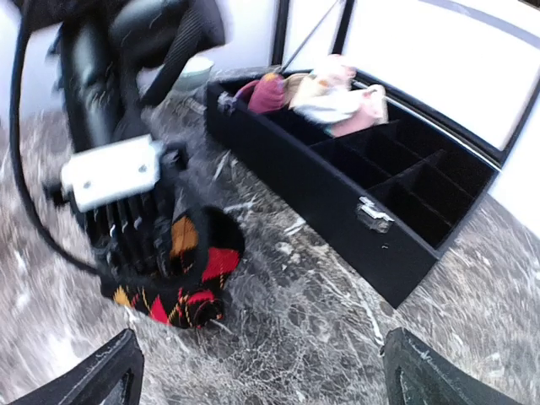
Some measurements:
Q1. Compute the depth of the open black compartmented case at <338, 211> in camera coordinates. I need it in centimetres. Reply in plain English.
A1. The open black compartmented case at <338, 211> is at a depth of 25.0 centimetres.

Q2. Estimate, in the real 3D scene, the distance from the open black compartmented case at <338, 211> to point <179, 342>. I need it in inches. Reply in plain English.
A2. The Euclidean distance from the open black compartmented case at <338, 211> to point <179, 342> measures 6.8 inches.

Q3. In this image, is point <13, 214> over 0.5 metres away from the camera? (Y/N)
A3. N

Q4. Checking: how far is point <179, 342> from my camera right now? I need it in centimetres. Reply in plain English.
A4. Point <179, 342> lies at roughly 19.1 centimetres from the camera.

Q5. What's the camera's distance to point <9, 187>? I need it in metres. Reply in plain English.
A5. Looking through the camera, point <9, 187> is about 0.283 metres away.

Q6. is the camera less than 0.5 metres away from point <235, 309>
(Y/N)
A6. Y

